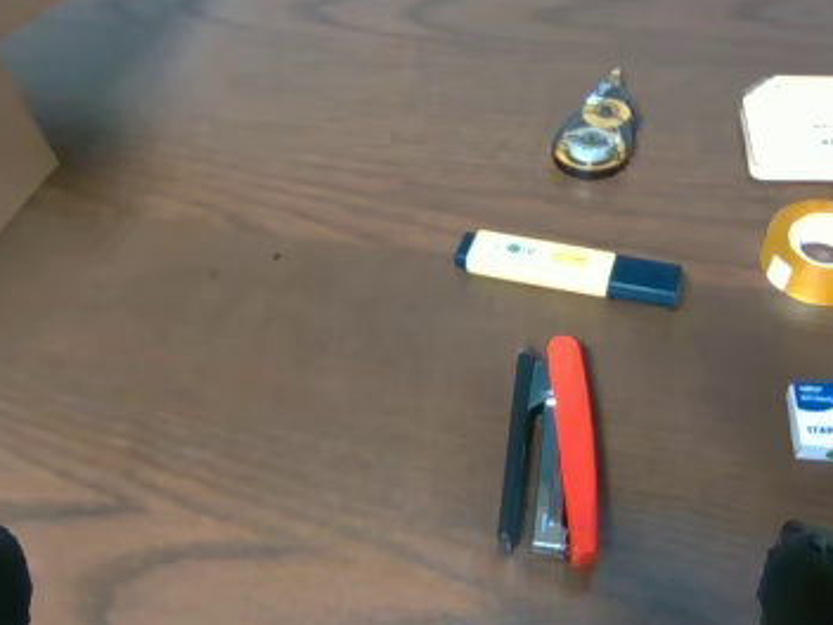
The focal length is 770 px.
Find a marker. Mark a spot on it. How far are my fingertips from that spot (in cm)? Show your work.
Where the fingertips would meet: pixel (381, 586), depth ≈ 9.5 cm
Marker: pixel (498, 256), depth ≈ 40.8 cm
Ahead = object depth − fingertip depth = 40.8 − 9.5 = 31.3 cm
Right of the fingertips ≈ 6.1 cm
Down from the fingertips ≈ -6.0 cm
Straight-line distance = √(ahead² + right² + down²) = √(31.3² + 6.1² + (-6.0)²) = 32.4 cm
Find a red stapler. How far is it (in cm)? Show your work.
Pixel: (550, 391)
Edges: (507, 452), (595, 452)
Apparent size = 595 − 507 = 88 px
Physical size ≈ 3.9 cm
Distance = focal length × physical size ÷ apparent size = 770 × 3.9 ÷ 88 = 34.1 cm
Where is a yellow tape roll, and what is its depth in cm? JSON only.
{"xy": [829, 247], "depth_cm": 37.4}
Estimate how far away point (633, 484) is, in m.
0.333
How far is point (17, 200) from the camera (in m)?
0.517
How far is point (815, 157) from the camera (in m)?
0.421
